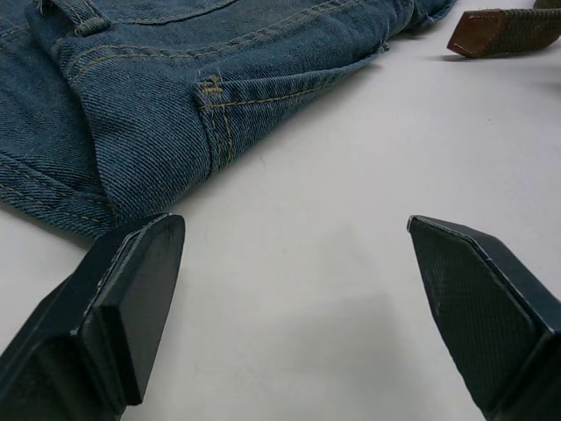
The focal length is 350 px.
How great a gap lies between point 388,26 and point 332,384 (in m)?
0.220

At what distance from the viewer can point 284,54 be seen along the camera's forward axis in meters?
0.165

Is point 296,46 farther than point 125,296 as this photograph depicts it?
Yes

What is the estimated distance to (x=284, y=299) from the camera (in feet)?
0.385

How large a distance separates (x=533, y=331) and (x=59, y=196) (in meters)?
0.129

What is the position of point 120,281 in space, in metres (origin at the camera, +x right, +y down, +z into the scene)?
(-0.029, 0.013, 0.062)

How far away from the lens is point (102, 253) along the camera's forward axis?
0.222 ft

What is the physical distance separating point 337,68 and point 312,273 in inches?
4.83

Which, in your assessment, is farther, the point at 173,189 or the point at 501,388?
the point at 173,189

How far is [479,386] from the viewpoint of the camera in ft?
0.222

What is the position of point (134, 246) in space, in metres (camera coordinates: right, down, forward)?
(-0.030, 0.007, 0.071)

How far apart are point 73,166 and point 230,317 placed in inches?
2.85

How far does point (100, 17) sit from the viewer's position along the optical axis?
131mm

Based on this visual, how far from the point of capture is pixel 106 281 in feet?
0.202

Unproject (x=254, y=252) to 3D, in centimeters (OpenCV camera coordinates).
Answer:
(-0.9, 1.6, 12.7)

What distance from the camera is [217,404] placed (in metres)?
0.097

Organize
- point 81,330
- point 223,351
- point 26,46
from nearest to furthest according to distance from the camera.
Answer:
point 81,330, point 223,351, point 26,46

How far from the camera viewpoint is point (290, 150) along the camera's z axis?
6.64 inches

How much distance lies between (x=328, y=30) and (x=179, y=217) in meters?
0.152

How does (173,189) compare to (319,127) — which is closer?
(173,189)

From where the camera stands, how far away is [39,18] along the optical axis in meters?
0.135

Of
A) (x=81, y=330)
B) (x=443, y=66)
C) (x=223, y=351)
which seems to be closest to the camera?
(x=81, y=330)

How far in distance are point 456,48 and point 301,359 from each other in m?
0.264
